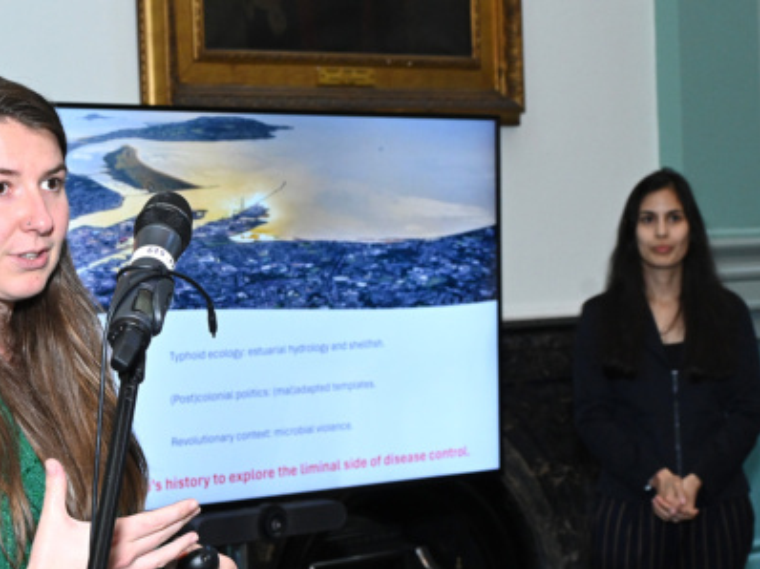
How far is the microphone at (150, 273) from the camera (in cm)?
125.9
